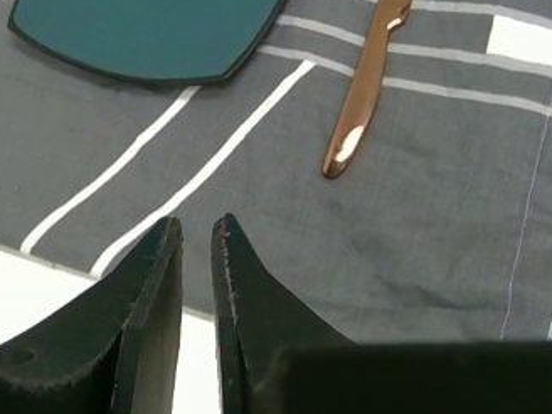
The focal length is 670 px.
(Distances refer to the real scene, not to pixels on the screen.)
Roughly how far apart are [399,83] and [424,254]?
0.097 metres

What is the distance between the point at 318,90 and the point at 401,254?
0.104m

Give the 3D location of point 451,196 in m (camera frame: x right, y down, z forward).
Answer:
(0.089, -0.006, 0.347)

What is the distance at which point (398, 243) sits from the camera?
34.4 cm

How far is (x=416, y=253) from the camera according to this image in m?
0.340

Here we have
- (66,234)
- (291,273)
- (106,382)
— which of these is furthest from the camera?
(66,234)

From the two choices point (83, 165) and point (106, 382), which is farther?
point (83, 165)

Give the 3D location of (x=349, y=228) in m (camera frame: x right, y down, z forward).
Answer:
(0.037, 0.010, 0.354)

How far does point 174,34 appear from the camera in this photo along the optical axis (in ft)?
1.298

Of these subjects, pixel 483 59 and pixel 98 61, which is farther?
pixel 98 61

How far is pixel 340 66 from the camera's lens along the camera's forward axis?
1.241 ft

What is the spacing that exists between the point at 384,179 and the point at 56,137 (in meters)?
0.202

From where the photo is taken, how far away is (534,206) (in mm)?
339

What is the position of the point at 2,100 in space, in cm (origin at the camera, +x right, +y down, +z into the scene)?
(-18.0, -7.0, 42.0)

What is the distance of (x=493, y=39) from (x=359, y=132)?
0.291 feet

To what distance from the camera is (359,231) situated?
1.154 feet

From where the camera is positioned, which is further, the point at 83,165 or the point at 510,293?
the point at 83,165

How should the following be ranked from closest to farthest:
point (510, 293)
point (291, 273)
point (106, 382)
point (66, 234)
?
point (106, 382) → point (510, 293) → point (291, 273) → point (66, 234)

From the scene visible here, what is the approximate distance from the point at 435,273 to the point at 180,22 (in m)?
0.207

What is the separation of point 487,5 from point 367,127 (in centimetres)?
9.6

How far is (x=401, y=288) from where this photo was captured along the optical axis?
0.337m

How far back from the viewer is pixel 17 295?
1.269ft

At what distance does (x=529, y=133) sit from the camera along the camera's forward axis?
13.72 inches
